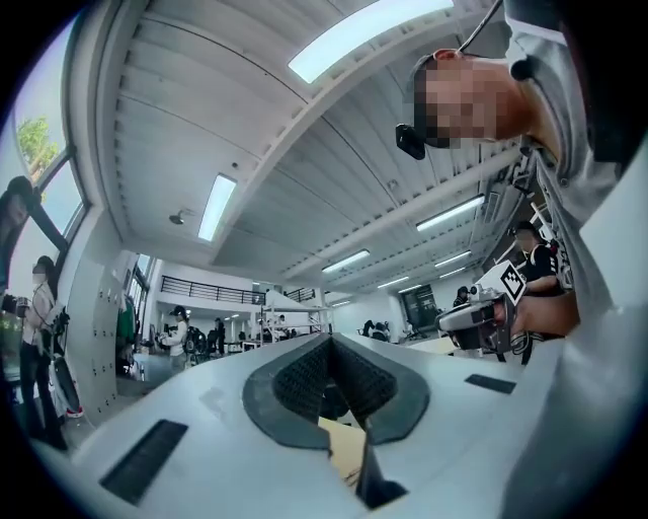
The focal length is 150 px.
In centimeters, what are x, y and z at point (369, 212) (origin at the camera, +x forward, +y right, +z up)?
(236.3, 66.7, 75.1)

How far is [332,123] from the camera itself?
3.751 ft

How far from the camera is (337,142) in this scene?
1326 millimetres

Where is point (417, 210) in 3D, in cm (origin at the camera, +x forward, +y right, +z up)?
(214.5, 141.3, 76.4)

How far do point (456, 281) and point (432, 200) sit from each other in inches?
139.92

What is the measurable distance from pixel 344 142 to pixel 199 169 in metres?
1.591

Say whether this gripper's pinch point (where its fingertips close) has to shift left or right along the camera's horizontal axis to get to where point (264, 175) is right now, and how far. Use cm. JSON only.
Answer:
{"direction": "left", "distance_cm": 63.7}

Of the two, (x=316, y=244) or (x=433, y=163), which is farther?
(x=316, y=244)

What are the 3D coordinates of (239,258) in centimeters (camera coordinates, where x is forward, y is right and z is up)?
(313.6, -196.3, -0.1)

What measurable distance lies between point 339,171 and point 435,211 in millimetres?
1997

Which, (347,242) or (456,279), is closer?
(347,242)

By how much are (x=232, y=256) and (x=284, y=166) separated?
2389mm

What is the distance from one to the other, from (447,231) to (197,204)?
4.738 meters

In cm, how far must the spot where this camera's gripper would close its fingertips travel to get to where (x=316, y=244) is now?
297.8

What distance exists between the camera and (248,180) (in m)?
1.468

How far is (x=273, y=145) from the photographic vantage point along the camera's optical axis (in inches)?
46.93

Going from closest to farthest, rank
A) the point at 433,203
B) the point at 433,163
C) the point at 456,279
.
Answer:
the point at 433,163
the point at 433,203
the point at 456,279

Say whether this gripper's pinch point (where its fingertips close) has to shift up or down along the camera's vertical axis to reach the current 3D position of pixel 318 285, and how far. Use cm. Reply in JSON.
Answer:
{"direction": "down", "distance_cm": 65.7}

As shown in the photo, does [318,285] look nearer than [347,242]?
No

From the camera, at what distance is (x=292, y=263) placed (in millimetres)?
3638

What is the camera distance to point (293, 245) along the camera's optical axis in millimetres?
2973

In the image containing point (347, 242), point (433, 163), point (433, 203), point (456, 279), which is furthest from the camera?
point (456, 279)

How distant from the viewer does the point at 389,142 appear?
52.87 inches

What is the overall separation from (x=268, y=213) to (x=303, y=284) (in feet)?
7.618

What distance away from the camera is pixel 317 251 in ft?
10.895

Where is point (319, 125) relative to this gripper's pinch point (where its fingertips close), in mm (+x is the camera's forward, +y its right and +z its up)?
(1039, -83, 1291)

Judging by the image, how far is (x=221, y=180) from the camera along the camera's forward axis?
1128mm
